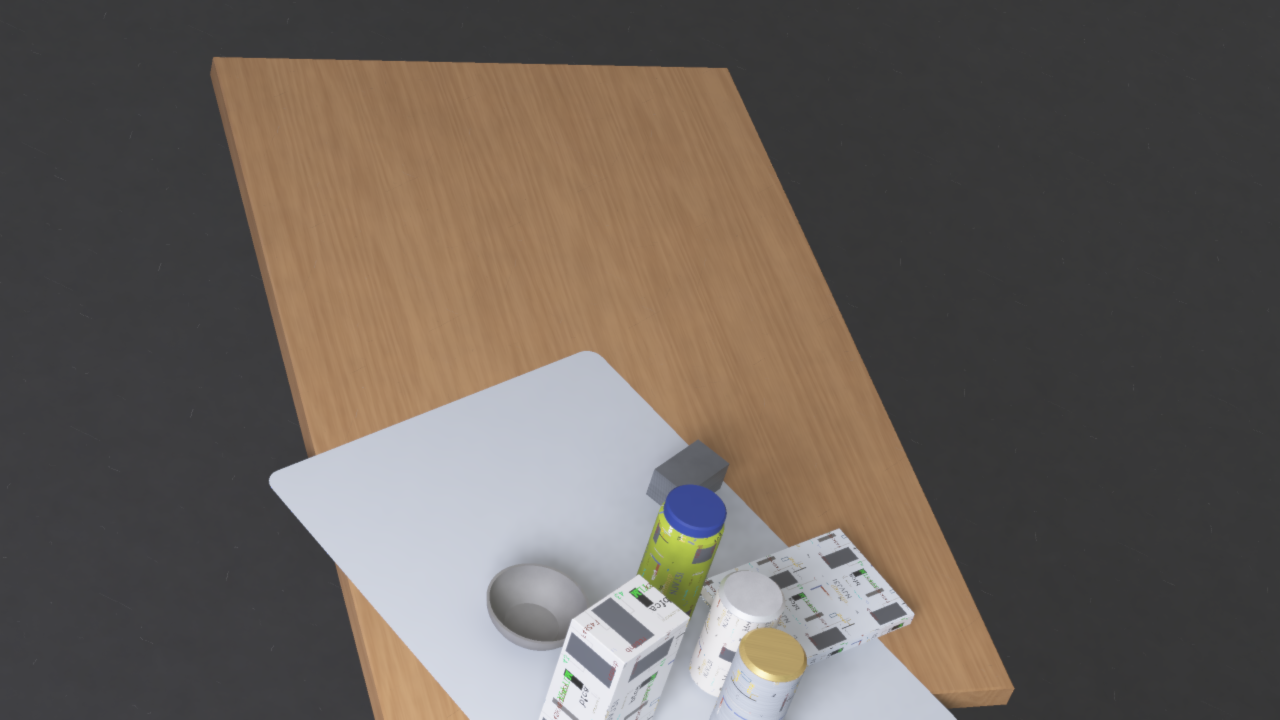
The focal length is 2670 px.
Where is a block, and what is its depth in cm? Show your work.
Pixel: (688, 471)
Opposite edges: (655, 500), (719, 456)
Span in pixels = √((719 − 655)² + (500 − 456)²) = 78 px
Actual span ≈ 8.4 cm
Distance from the camera = focal length × actual span / span in pixels = 2670 × 8.4 / 78 = 287.5 cm
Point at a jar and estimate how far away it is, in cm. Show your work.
Pixel: (684, 544)
Opposite edges: (650, 536), (712, 559)
Span in pixels = √((712 − 650)² + (559 − 536)²) = 66 px
Actual span ≈ 6.4 cm
Distance from the camera = focal length × actual span / span in pixels = 2670 × 6.4 / 66 = 258.9 cm
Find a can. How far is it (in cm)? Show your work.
Pixel: (731, 622)
Opposite edges: (712, 695), (761, 574)
Span in pixels = √((761 − 712)² + (695 − 574)²) = 131 px
Actual span ≈ 13.3 cm
Distance from the camera = focal length × actual span / span in pixels = 2670 × 13.3 / 131 = 271.1 cm
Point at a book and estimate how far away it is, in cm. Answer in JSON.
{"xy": [827, 595], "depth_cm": 271.7}
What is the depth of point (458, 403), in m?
2.815
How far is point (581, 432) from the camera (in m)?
2.827
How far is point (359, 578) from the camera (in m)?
2.603
